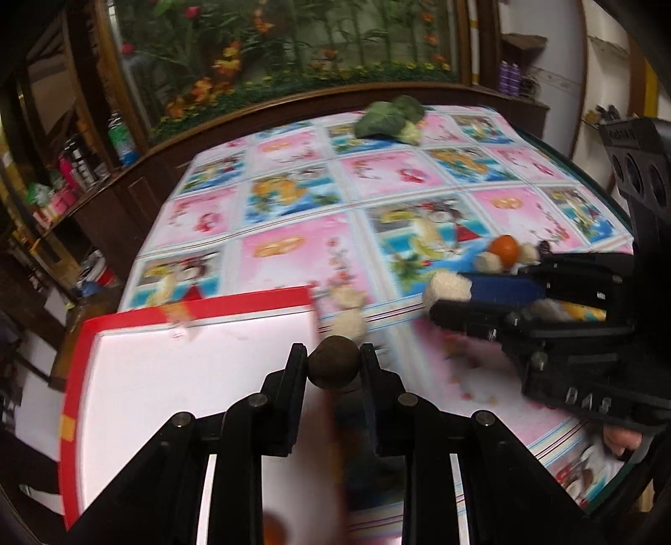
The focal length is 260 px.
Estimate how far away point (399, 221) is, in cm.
26.4
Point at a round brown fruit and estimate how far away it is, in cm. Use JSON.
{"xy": [334, 364], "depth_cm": 11.1}
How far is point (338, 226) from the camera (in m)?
0.271
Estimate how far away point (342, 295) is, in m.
0.200
